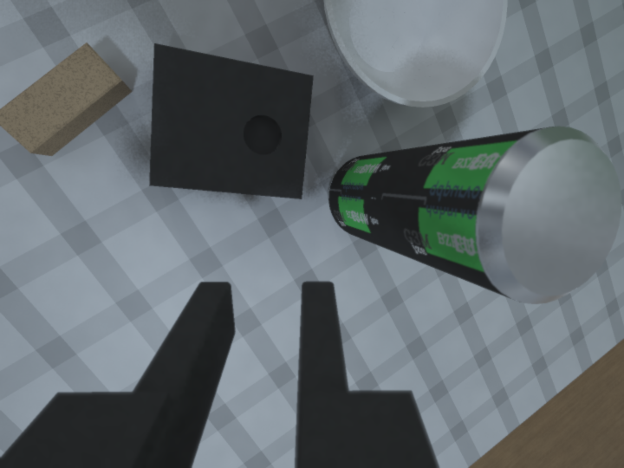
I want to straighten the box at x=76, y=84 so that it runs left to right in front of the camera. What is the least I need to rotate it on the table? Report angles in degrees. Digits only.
41
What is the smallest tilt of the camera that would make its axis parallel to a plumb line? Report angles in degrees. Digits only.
19
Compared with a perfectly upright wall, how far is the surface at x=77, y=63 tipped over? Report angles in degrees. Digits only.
90
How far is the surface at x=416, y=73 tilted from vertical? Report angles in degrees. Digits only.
43
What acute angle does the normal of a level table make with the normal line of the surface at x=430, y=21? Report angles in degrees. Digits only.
45
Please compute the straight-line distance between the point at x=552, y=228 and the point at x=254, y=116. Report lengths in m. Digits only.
0.134
